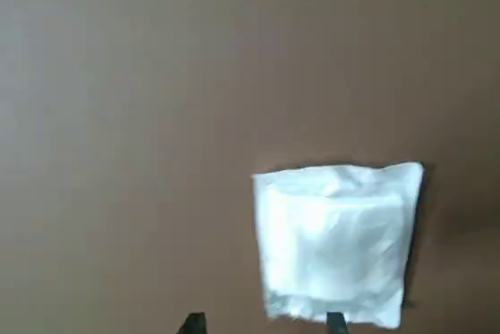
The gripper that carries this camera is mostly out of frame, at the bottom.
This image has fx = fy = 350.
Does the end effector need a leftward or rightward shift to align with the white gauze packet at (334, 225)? It's right for the white gauze packet at (334, 225).
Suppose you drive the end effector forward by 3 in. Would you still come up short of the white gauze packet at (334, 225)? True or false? False
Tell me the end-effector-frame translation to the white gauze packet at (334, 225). You'd move 1.3 in to the right, 1.5 in up and 1.5 in forward.
